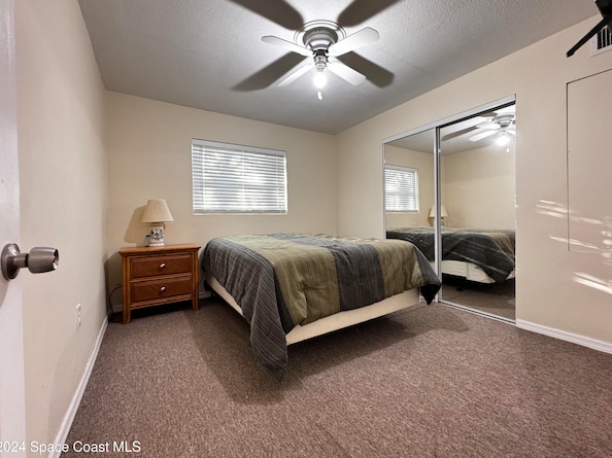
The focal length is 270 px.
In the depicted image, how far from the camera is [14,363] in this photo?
56 centimetres

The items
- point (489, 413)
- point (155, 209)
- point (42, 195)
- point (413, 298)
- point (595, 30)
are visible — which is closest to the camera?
point (595, 30)

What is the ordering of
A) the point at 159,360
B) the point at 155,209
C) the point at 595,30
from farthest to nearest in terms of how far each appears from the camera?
1. the point at 155,209
2. the point at 159,360
3. the point at 595,30

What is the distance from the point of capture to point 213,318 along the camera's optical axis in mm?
2730

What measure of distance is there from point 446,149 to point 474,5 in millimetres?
1453

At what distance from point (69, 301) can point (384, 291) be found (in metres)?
1.98

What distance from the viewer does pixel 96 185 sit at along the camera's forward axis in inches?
90.0

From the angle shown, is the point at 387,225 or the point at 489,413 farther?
the point at 387,225

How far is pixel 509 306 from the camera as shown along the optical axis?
2.59 metres

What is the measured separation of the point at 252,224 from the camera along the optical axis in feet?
12.5

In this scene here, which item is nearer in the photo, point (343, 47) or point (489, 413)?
point (489, 413)

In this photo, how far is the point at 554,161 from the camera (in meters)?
2.10

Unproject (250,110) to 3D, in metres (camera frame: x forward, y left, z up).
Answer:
(3.44, 0.70, 1.53)

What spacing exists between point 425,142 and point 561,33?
4.53ft

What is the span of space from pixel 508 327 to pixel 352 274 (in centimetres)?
156

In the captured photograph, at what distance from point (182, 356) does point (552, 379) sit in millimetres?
2388

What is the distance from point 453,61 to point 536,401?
2.66 m

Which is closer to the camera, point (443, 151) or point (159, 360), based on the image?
point (159, 360)

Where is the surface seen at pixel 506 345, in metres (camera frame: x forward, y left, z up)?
(2.02, -1.52, -0.88)

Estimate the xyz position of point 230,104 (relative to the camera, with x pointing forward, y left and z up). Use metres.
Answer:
(3.25, 0.91, 1.52)

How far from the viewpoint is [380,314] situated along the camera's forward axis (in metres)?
2.20

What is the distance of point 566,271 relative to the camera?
6.80 feet

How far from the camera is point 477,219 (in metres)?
2.82
